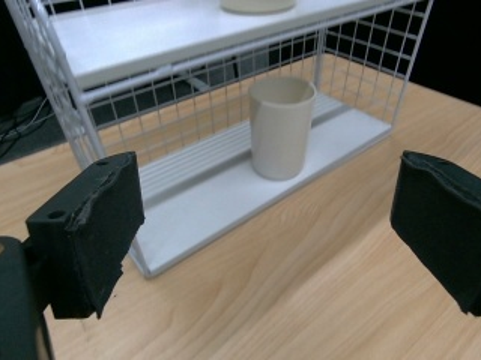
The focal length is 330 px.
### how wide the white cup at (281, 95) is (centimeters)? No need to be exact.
6 centimeters

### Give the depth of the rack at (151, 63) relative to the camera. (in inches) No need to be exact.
8 inches

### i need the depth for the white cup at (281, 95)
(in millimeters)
382 millimeters

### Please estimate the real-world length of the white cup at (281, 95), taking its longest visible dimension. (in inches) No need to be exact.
5 inches

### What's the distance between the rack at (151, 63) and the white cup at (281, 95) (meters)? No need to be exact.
0.21 meters

